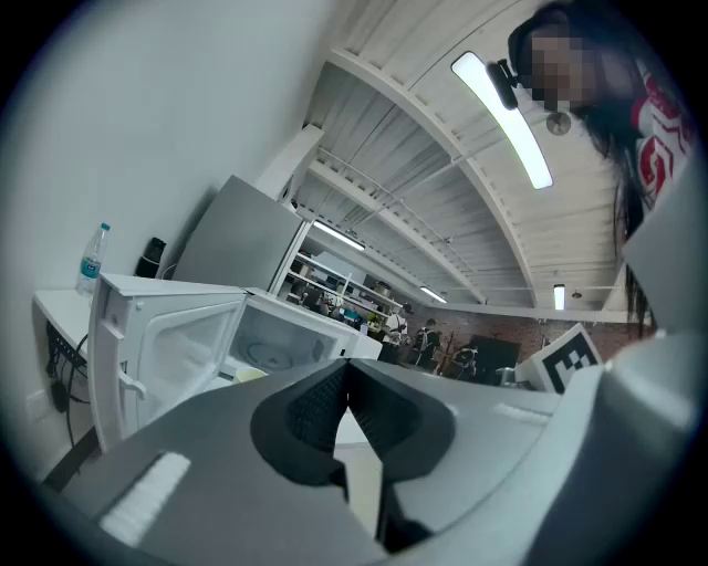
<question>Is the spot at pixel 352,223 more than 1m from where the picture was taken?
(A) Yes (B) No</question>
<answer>(A) Yes</answer>
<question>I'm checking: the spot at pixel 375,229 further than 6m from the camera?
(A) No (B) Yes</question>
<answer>(A) No</answer>
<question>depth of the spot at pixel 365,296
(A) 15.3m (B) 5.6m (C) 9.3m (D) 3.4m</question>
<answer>(D) 3.4m</answer>
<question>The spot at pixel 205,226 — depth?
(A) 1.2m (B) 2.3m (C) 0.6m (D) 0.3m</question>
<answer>(C) 0.6m</answer>
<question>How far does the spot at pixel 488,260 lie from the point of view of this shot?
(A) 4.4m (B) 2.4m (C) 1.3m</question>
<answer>(B) 2.4m</answer>
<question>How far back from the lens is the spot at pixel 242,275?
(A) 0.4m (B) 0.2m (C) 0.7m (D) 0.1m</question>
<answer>(C) 0.7m</answer>
